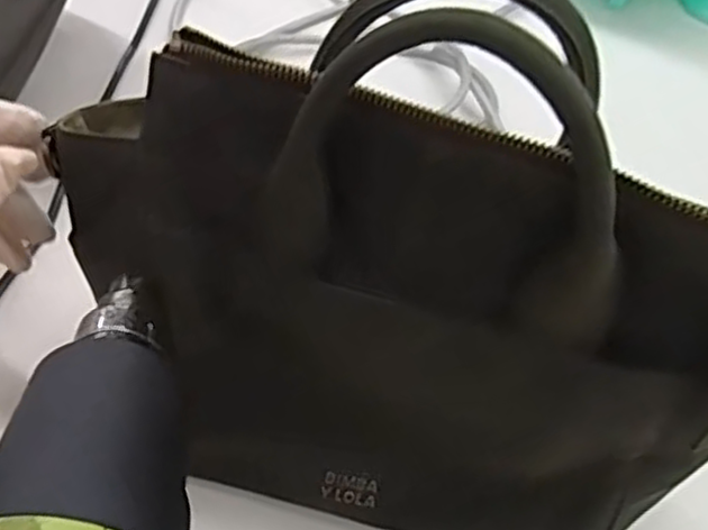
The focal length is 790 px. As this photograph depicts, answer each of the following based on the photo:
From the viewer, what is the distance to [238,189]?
308 mm

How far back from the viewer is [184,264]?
325 millimetres

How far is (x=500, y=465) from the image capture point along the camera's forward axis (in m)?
0.355

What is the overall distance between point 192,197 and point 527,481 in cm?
19.1

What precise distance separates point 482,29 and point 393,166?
0.061 m

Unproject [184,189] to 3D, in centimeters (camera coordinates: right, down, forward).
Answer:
(-6.8, -3.0, 31.2)

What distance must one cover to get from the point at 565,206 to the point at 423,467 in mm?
144

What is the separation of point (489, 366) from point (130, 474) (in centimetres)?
14.8

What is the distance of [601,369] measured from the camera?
31.0 cm

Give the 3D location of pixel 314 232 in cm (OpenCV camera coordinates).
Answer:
(-1.6, -1.2, 30.8)

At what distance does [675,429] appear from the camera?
1.088 feet

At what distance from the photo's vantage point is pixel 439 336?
316 millimetres

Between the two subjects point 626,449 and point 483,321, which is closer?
point 483,321

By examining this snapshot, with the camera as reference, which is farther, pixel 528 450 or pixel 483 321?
pixel 528 450

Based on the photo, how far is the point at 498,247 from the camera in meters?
0.297

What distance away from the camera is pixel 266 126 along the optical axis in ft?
0.971

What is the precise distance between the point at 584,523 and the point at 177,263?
21.3 centimetres

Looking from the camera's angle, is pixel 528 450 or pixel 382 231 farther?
pixel 528 450

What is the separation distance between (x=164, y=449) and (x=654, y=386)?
0.185m

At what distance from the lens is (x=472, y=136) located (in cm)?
28.4

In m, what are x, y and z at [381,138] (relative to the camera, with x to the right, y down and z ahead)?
(0.009, -0.044, 0.289)
